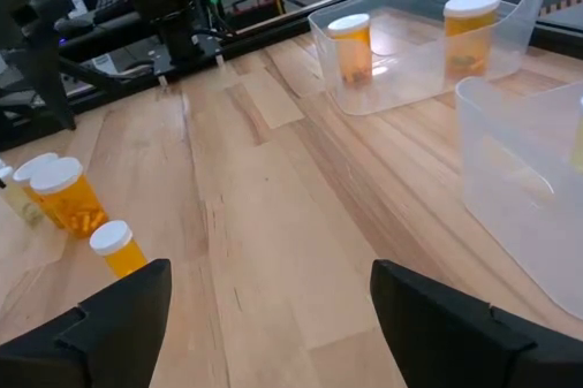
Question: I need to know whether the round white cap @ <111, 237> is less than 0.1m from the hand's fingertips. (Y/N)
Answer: N

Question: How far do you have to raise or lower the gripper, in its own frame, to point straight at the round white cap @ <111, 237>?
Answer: down: 0.046m

